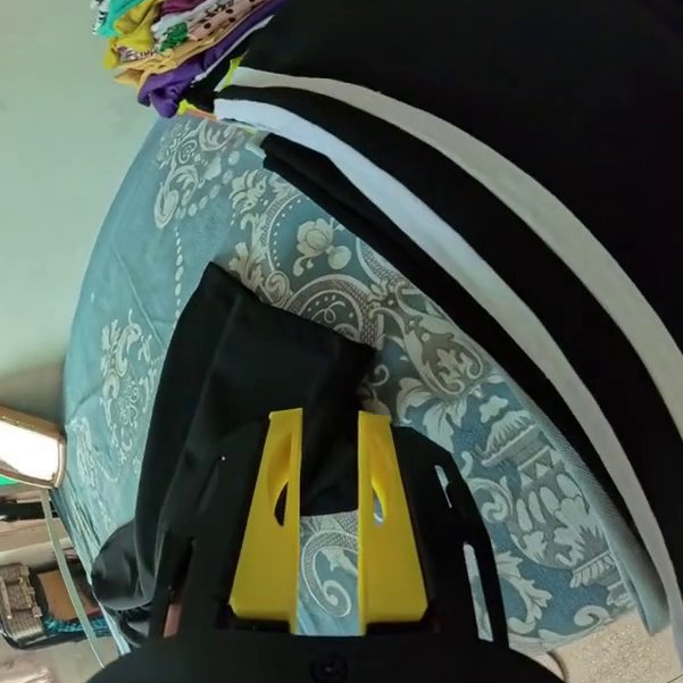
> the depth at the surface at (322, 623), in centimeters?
17.8 centimeters.
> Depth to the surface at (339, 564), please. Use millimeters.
181 millimeters.
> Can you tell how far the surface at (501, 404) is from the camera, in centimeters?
14.9 centimeters.
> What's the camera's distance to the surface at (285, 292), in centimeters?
24.5 centimeters.
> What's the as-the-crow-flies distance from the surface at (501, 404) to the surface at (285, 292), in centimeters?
17.0 centimeters.
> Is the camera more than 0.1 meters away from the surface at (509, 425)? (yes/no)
Yes.
